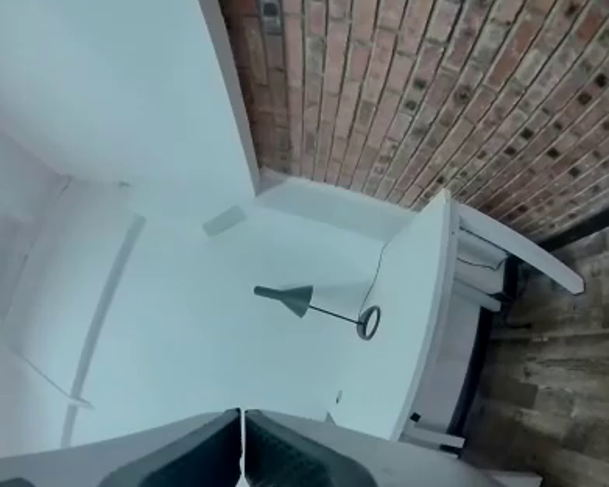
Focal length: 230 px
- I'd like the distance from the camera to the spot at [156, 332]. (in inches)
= 37.0
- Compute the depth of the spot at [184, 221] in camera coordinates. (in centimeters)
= 101.7
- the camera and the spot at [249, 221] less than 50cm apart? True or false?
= False
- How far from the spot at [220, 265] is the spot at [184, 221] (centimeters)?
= 27.2
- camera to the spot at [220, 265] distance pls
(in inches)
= 42.8
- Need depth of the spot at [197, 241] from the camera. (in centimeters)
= 113.3
